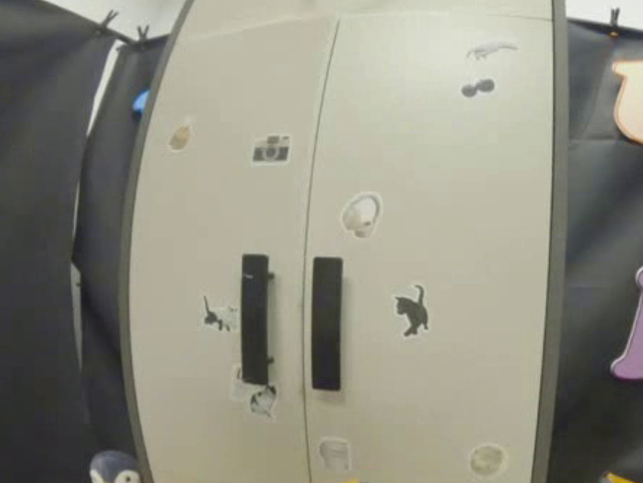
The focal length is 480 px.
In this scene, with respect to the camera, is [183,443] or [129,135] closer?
[183,443]

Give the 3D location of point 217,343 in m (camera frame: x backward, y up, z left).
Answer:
(-0.530, -0.128, 0.127)

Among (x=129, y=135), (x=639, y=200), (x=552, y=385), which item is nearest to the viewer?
(x=552, y=385)

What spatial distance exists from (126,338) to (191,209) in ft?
0.661

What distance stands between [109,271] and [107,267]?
0.056 ft

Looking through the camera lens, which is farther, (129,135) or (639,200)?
(129,135)

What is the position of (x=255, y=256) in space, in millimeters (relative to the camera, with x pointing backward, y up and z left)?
(-515, -16, 74)

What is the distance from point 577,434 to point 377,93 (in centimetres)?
91.2

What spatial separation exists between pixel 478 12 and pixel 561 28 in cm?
10.2

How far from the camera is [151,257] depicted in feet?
1.868

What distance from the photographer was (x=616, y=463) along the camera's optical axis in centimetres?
79.5

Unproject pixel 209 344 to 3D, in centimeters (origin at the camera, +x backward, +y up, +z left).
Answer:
(-53.4, -13.1, 14.0)

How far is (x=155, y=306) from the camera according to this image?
0.562 m

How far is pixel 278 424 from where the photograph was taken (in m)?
0.496

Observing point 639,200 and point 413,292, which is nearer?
point 413,292

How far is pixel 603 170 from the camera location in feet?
2.892

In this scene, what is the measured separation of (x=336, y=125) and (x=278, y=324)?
25.4 cm

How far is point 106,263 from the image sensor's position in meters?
1.382

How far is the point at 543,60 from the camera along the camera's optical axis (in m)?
0.448

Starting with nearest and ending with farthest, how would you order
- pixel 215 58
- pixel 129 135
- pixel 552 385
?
pixel 552 385 → pixel 215 58 → pixel 129 135

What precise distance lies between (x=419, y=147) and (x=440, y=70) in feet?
0.361

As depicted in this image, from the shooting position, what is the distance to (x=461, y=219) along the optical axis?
450mm

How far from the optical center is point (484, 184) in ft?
1.468
